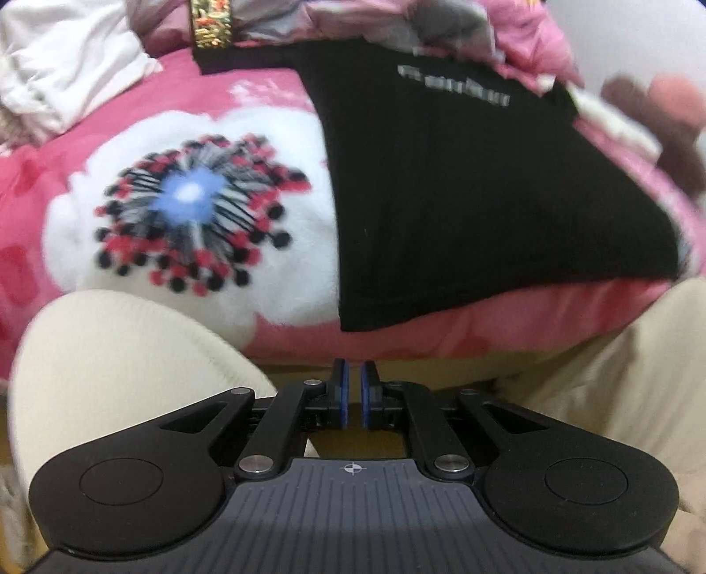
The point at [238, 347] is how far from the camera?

17.5 cm.

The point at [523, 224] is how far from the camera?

21.3 cm.

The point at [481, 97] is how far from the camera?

35.5 cm.

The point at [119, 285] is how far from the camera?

14.4 cm.

